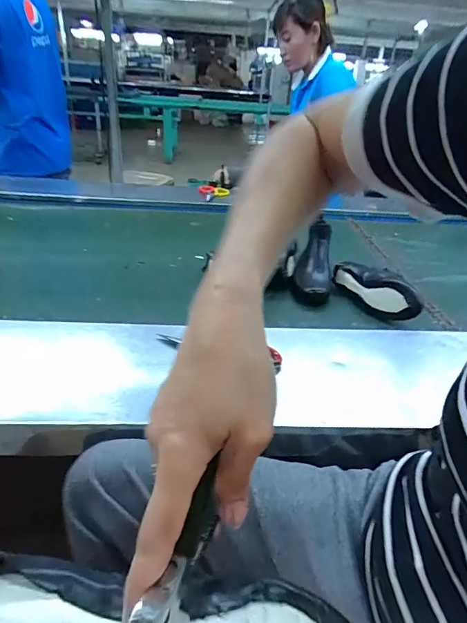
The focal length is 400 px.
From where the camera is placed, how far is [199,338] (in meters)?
0.211

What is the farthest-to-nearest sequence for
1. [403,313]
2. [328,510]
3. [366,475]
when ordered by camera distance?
[403,313]
[366,475]
[328,510]

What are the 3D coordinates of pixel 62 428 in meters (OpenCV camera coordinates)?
(-0.217, 0.148, 0.511)

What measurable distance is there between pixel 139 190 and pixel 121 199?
0.105 metres

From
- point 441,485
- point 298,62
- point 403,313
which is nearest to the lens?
point 441,485

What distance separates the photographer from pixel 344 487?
0.440 metres

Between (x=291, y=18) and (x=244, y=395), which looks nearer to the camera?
(x=244, y=395)

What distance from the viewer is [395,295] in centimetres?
78.2

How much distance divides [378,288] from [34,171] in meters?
1.545

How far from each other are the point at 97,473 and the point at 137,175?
6.032ft

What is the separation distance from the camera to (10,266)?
923 mm

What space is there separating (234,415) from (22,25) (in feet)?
5.610

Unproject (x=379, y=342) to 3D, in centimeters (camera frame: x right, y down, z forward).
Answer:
(26.9, 5.8, 74.4)

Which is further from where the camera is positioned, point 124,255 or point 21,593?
point 124,255

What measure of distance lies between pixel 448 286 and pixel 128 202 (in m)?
0.987

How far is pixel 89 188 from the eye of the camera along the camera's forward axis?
1377 mm

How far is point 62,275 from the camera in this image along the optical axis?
35.75 inches

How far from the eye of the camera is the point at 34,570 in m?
0.241

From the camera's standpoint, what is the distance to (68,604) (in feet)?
0.747

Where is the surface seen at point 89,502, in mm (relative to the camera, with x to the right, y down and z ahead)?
(-156, 207, 438)

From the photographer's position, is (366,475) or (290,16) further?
(290,16)

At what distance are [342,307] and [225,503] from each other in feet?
2.241

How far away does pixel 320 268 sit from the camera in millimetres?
849
